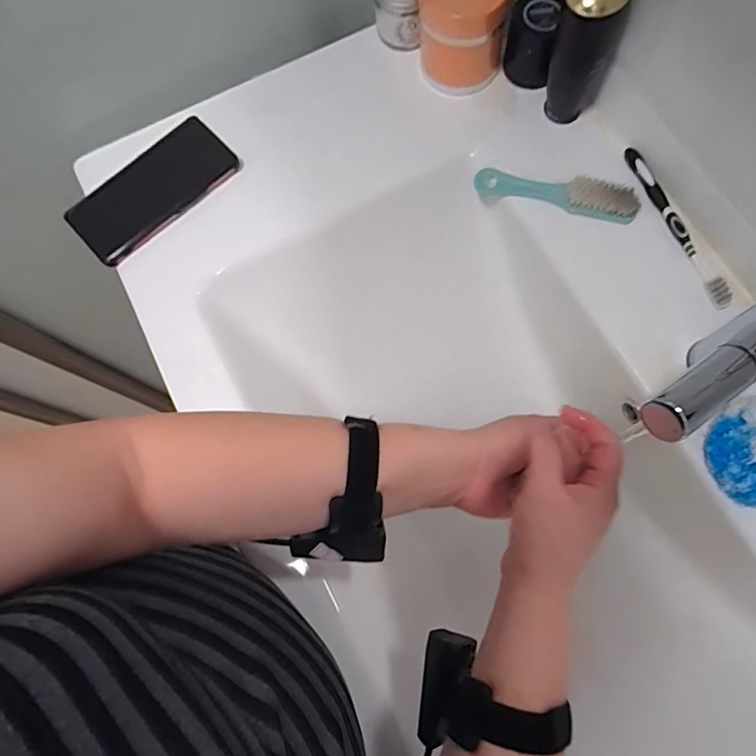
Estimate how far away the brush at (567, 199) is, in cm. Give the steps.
Edges: (473, 180), (639, 205)
Real size across the line of sight ≈ 16.5 cm
Size in pixels = √((639 - 473)² + (205 - 180)²) = 168 px
Focal length ≈ 490 px
Depth = focal length · real size / size in pixels = 490 · 16.5 / 168 = 48.1 cm
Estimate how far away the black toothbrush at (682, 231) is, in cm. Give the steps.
Edges: (631, 147), (729, 307)
Real size across the line of sight ≈ 17.7 cm
Size in pixels = √((729 - 631)² + (307 - 147)²) = 188 px
Depth = focal length · real size / size in pixels = 490 · 17.7 / 188 = 46.1 cm
